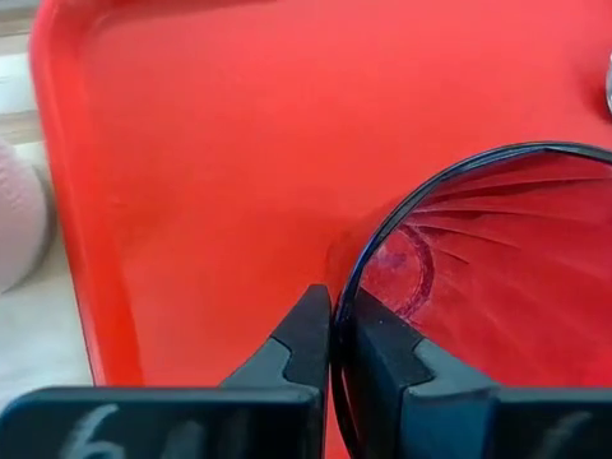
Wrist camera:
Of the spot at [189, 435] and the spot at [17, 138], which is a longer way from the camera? the spot at [17, 138]
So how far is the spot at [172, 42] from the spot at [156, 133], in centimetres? 6.1 centimetres
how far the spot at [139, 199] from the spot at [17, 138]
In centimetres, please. 8.1 centimetres
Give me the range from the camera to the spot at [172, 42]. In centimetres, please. 26.4 centimetres
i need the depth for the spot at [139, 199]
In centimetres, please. 25.3 centimetres
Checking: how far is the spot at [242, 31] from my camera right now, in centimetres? 27.3 centimetres
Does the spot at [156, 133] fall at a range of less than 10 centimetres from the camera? no
